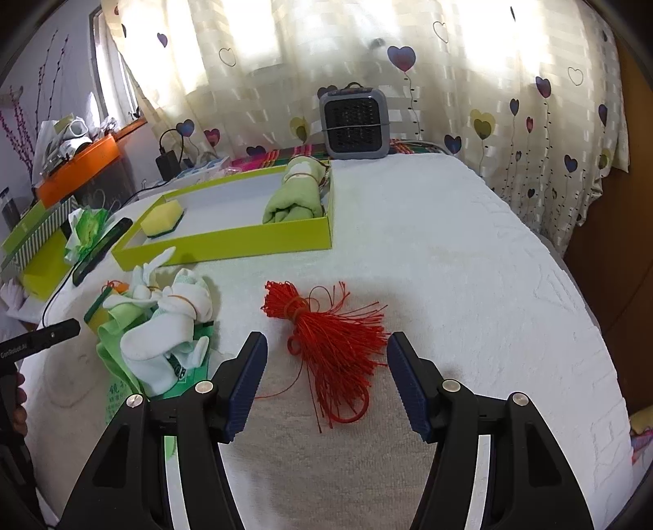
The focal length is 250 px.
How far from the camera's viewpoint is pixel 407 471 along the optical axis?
0.301 feet

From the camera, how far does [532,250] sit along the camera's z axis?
0.612ft

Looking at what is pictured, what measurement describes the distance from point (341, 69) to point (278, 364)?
53.2 cm

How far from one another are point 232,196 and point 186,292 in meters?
0.216

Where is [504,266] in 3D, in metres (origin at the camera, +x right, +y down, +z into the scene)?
(0.157, -0.006, 0.179)

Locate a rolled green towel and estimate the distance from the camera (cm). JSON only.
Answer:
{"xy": [296, 197], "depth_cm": 21.6}

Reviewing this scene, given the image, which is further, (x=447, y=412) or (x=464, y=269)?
(x=464, y=269)

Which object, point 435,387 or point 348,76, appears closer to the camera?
point 435,387

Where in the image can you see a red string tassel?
(331,330)

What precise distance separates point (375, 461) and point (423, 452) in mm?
25

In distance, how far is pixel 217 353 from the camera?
160mm

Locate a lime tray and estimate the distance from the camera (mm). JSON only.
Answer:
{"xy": [229, 240], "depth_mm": 216}

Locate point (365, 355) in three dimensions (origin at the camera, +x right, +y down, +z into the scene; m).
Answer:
(0.024, 0.048, 0.140)

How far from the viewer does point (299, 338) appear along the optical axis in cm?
15.5

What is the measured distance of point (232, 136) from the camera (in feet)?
1.665

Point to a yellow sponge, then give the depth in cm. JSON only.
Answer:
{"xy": [162, 218], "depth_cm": 27.7}

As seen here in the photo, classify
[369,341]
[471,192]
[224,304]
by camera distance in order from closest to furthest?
1. [369,341]
2. [224,304]
3. [471,192]

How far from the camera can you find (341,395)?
0.127 m

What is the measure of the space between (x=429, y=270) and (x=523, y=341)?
0.095 meters

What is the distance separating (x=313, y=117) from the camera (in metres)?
0.475

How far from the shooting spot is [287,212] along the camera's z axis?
223mm

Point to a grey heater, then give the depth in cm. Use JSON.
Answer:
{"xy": [353, 122], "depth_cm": 36.9}
